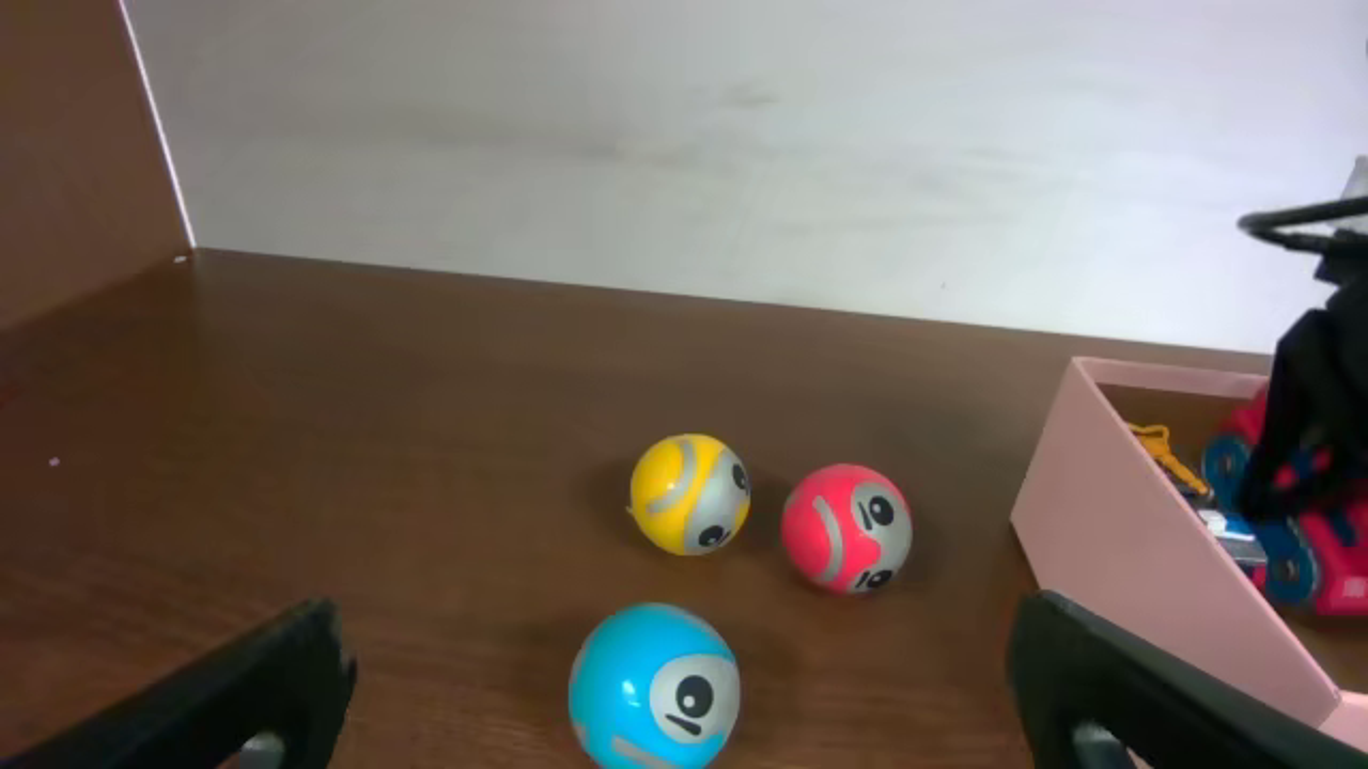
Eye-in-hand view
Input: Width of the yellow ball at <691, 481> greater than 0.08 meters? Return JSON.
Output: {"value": false}
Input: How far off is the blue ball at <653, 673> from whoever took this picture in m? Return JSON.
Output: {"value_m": 0.221}
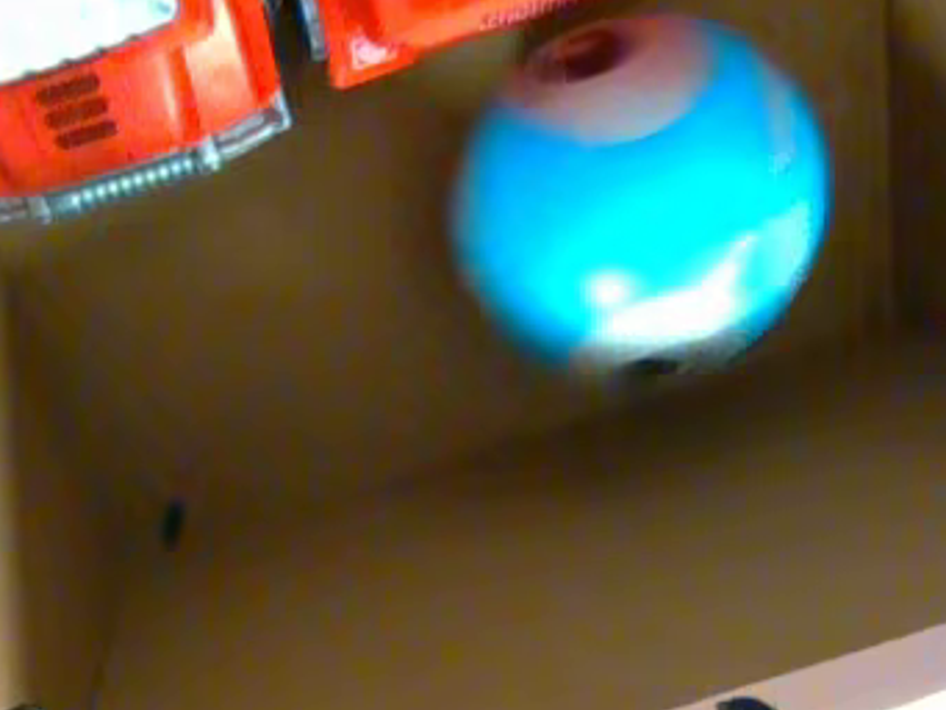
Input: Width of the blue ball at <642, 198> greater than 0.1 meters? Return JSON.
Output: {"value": false}
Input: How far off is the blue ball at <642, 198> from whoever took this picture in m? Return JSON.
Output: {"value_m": 0.141}
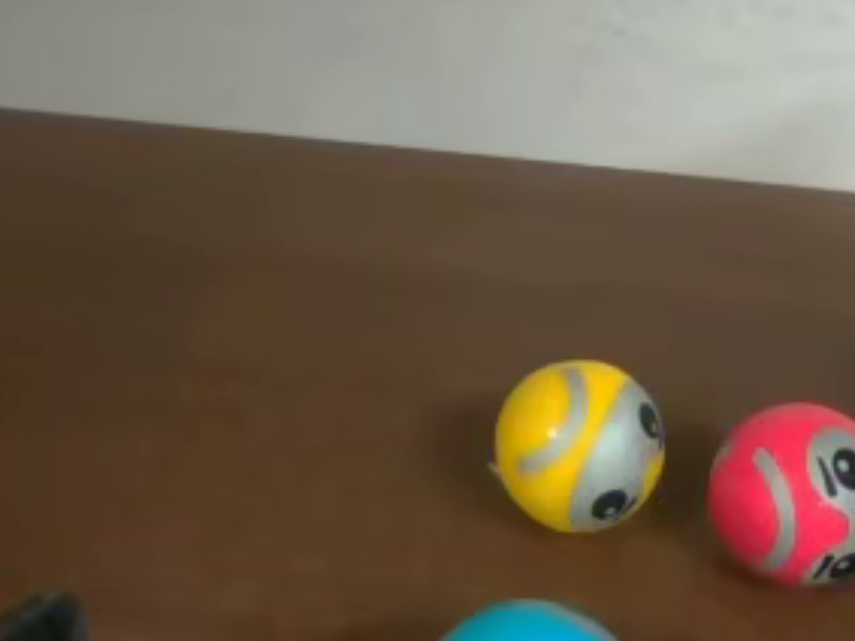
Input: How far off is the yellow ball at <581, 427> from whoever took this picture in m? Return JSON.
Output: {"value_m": 0.321}
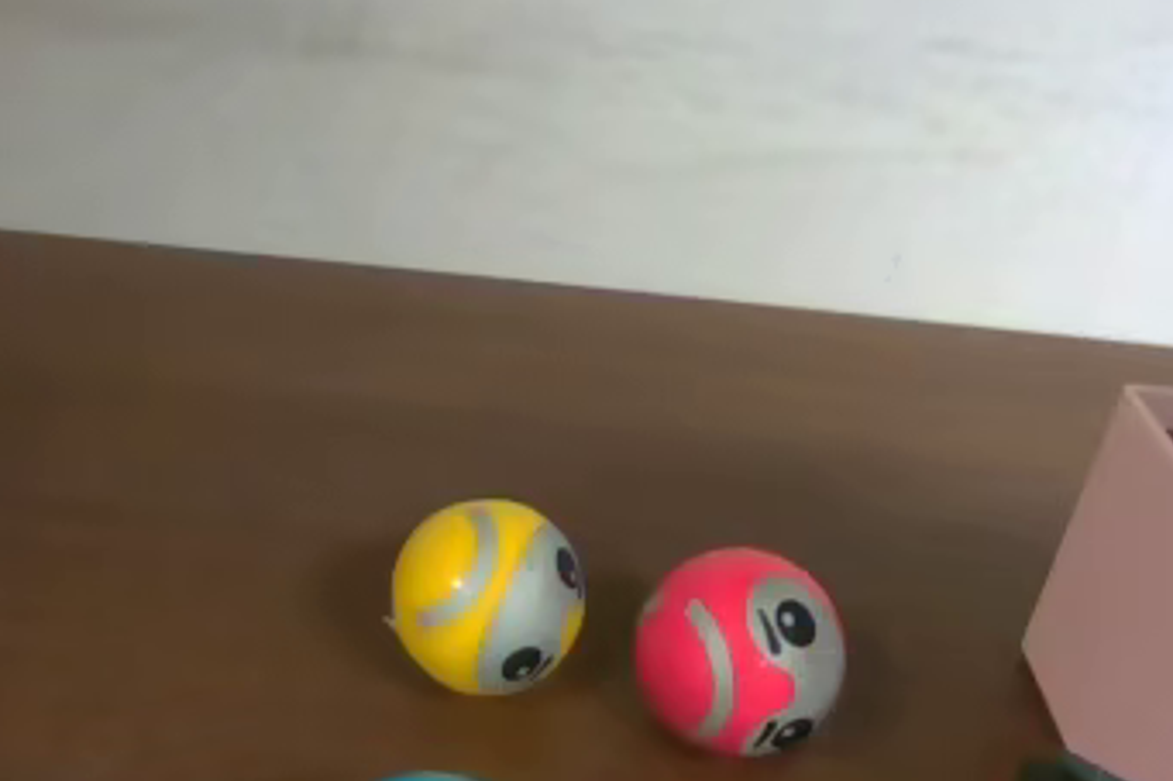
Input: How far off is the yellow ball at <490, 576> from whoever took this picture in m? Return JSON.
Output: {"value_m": 0.321}
